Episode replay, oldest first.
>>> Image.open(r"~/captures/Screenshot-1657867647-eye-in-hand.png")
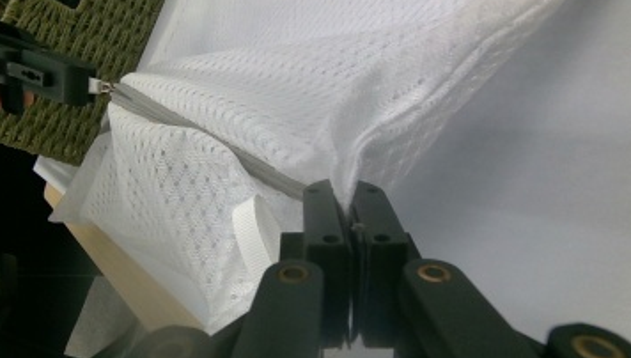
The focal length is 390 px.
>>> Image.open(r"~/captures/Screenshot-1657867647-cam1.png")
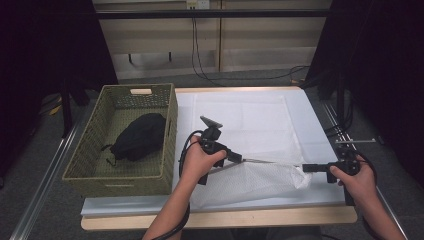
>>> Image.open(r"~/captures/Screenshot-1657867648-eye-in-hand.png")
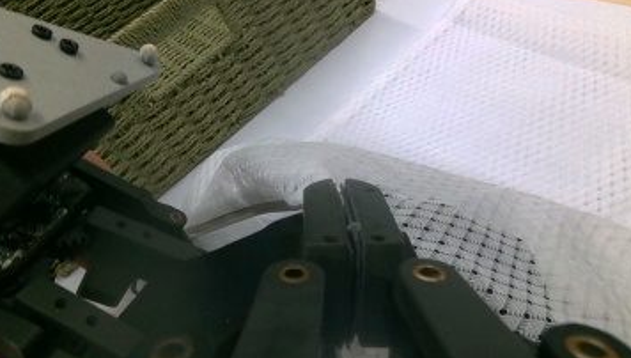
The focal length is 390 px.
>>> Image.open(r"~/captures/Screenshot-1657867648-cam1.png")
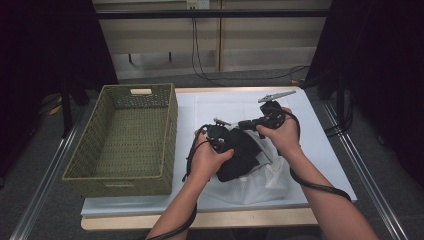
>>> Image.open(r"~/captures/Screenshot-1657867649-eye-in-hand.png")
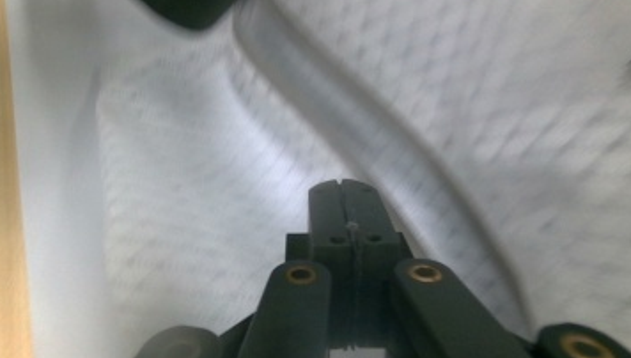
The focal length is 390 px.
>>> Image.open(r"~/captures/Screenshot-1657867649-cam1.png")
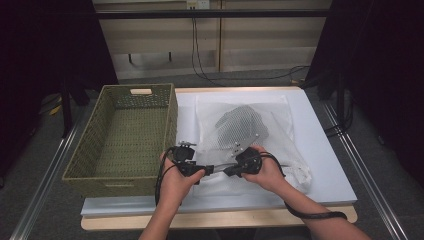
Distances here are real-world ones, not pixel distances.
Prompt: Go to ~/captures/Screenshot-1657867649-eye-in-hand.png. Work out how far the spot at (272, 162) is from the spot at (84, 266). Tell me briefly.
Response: Around 2.9 inches, point to point.

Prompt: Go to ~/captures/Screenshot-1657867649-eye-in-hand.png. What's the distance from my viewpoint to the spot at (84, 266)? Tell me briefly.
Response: Close to 5.1 inches.

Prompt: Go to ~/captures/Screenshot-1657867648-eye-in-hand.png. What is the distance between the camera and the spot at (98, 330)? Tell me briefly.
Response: Depth: 4.1 inches.

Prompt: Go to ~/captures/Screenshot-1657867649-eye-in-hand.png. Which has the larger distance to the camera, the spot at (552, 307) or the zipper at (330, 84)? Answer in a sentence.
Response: The zipper at (330, 84) is the farther one.

